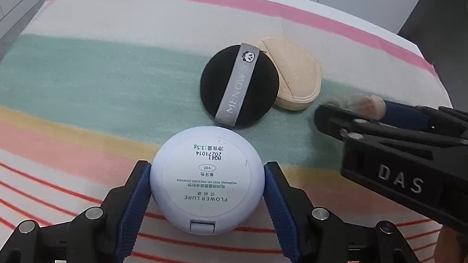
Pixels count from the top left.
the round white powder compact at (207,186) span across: 5.5 centimeters
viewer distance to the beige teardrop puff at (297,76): 16.8 centimeters
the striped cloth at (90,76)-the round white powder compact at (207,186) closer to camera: The round white powder compact
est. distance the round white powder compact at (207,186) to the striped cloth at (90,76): 12.5 centimeters
